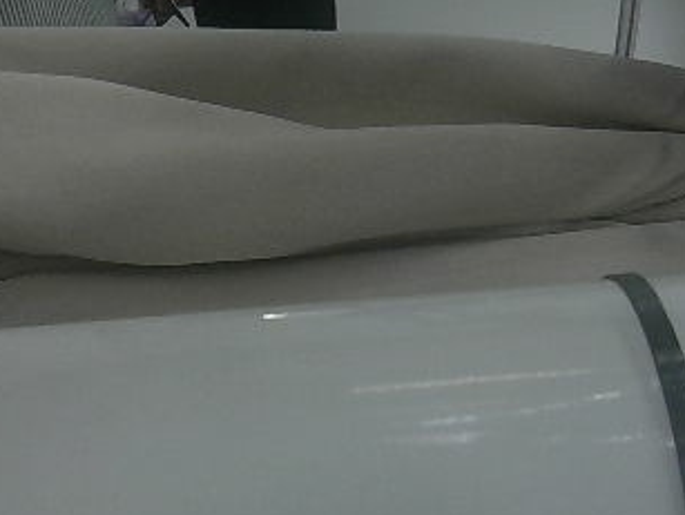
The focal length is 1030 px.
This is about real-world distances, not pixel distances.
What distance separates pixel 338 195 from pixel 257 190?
0.161 feet

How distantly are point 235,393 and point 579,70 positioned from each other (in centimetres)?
50.4

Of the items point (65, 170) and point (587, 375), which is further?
point (65, 170)

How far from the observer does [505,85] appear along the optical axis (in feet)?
2.263

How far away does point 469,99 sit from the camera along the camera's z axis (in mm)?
687

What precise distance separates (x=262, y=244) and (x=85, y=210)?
104 mm

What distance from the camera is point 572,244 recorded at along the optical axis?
66.0 centimetres

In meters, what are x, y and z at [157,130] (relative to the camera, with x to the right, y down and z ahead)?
(-0.110, -0.076, 0.619)

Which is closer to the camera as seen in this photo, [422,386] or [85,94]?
[422,386]

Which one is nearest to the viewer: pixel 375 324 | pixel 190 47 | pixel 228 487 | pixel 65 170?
pixel 228 487

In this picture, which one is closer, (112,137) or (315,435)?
(315,435)

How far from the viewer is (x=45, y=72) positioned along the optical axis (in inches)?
26.01

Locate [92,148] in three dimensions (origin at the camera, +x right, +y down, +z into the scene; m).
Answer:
(-0.145, -0.063, 0.602)

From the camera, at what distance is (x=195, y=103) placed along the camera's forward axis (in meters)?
0.649

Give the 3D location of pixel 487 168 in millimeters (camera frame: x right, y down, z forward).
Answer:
(92, -57, 649)

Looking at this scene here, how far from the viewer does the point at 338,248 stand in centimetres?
65.3

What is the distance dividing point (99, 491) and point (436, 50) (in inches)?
19.81

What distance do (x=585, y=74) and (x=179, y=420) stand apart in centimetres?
51.6

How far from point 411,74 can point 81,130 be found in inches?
8.64

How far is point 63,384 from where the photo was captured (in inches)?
10.42

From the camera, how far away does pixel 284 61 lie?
68.7cm

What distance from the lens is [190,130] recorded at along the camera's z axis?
0.624 meters

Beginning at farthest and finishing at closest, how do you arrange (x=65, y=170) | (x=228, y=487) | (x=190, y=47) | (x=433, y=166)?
(x=190, y=47), (x=433, y=166), (x=65, y=170), (x=228, y=487)
